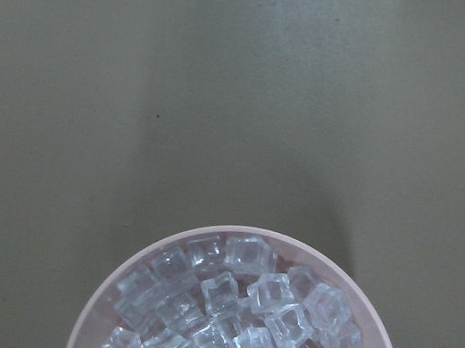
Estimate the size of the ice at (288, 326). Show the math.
True size ≈ 2.8 cm
Endpoints: (280, 308), (298, 345)
Size in the image = √((298 − 280)² + (345 − 308)²) = 41 px
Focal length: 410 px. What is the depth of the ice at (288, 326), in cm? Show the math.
Depth = focal length × true size / size in the image = 410 × 2.8 / 41 = 28.0 cm
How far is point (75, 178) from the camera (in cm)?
34.7
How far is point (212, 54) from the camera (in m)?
0.351
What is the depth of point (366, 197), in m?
0.343
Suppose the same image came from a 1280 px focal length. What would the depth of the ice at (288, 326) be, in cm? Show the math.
Depth = focal length × true size / size in the image = 1280 × 2.8 / 41 = 87.4 cm
